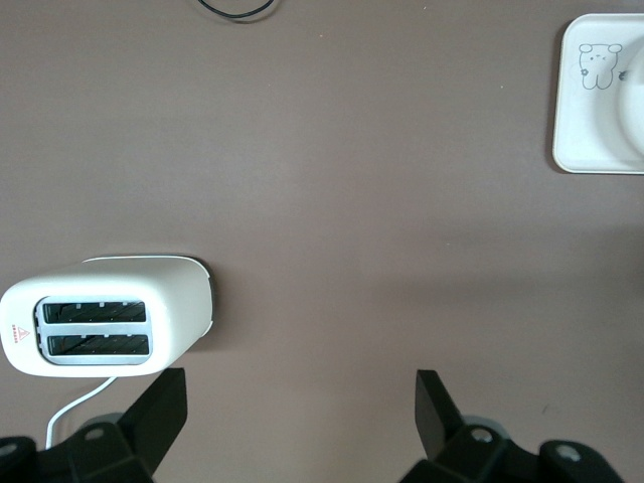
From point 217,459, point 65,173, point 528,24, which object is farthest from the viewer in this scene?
point 217,459

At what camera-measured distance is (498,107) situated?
1.883 feet

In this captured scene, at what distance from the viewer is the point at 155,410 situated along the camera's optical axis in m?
0.126

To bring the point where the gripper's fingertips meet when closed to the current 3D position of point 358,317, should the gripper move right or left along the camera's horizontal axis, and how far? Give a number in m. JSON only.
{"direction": "right", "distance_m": 0.063}

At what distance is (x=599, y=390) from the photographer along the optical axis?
0.617 meters

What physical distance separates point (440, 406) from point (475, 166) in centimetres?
52.7

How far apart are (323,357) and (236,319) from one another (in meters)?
0.151

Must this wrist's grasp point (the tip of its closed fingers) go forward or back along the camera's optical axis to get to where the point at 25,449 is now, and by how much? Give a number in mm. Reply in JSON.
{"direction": "back", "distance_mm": 63}

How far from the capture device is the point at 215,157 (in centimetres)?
59.5

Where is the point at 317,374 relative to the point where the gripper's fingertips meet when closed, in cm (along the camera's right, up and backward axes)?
(-0.2, -14.6, -46.5)

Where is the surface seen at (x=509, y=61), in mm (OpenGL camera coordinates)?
(270, 269, -566)

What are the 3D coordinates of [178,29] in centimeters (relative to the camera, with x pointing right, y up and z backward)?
(-21.8, 32.2, -57.5)

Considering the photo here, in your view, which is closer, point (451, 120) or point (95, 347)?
point (95, 347)

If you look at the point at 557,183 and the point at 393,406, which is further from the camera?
the point at 393,406

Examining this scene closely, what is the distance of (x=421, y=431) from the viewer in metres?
0.143

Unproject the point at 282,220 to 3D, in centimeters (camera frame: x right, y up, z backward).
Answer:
(-6.6, 3.9, -60.3)

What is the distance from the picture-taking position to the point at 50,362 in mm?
508

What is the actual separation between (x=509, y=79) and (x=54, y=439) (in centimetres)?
93.1

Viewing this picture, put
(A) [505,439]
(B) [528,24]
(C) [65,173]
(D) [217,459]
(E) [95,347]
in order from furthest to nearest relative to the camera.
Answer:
(D) [217,459] → (C) [65,173] → (B) [528,24] → (E) [95,347] → (A) [505,439]

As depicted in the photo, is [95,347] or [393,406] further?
[393,406]

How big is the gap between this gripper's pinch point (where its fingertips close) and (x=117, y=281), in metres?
0.411

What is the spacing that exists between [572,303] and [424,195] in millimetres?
288

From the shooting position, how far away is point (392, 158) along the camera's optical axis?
0.587 meters

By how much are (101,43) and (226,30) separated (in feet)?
0.630

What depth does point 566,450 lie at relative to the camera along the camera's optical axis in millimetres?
96

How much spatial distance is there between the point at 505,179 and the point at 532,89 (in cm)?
13.6

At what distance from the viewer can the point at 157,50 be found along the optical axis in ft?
1.902
